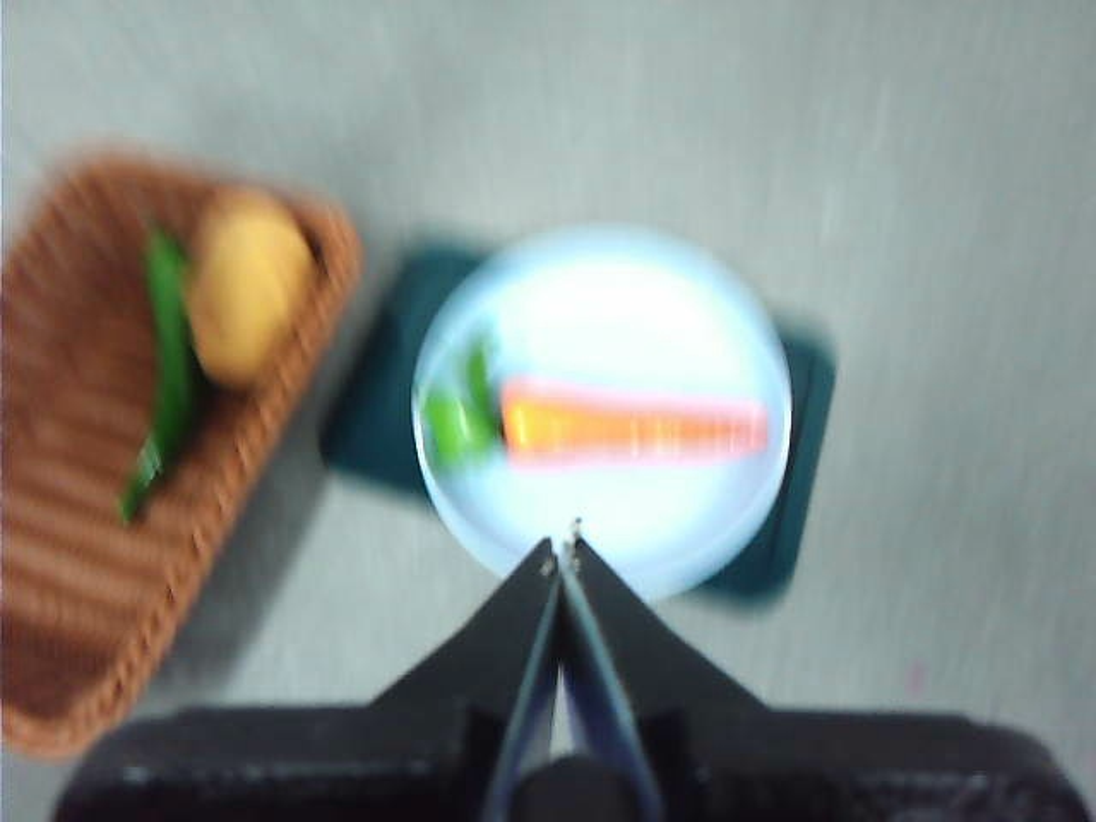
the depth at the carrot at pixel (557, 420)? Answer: 39.2 centimetres
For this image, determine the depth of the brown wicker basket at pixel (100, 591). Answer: 40.5 centimetres
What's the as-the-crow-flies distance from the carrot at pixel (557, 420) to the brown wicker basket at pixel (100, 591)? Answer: 25.5 centimetres
